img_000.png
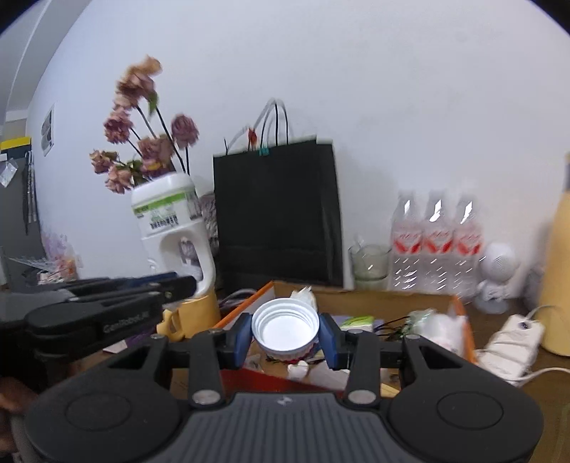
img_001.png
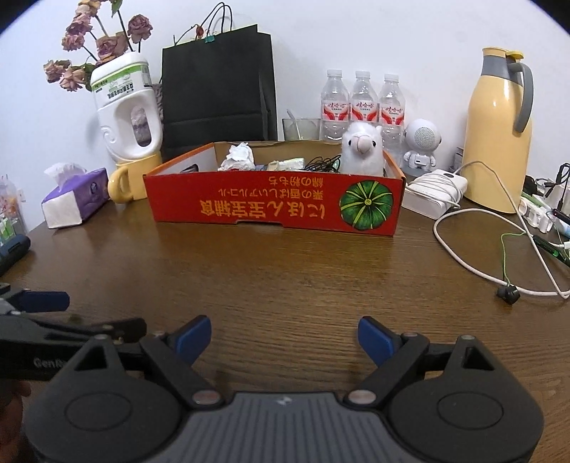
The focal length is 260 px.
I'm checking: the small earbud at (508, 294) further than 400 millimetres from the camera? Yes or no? no
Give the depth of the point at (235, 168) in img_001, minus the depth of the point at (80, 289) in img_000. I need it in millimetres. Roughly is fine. 266
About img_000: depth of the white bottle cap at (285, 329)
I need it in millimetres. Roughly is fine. 135
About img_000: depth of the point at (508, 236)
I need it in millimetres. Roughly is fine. 402
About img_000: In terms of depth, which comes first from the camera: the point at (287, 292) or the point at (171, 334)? point at (171, 334)
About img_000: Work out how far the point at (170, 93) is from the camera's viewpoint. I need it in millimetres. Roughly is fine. 640
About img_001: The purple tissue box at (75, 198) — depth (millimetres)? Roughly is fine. 344
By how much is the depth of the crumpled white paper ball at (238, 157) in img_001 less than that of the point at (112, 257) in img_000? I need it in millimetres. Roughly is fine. 644
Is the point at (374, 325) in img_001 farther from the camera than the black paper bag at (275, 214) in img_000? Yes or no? no
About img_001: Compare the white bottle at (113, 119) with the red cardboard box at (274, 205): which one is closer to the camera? red cardboard box
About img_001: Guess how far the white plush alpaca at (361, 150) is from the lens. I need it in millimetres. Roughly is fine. 264
